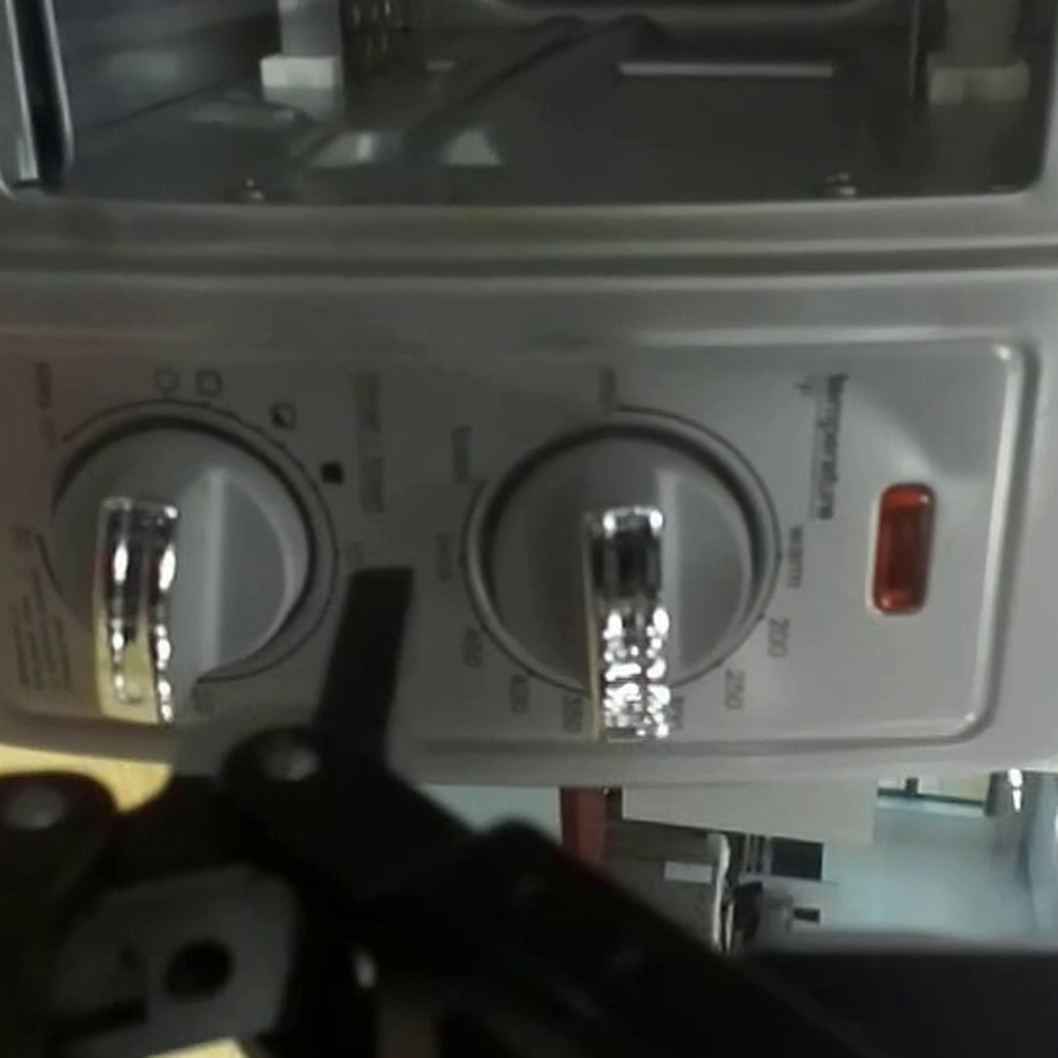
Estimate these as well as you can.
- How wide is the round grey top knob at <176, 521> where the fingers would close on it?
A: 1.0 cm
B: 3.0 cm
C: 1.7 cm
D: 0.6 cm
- B: 3.0 cm
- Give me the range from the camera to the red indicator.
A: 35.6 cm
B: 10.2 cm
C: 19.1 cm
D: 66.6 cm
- C: 19.1 cm
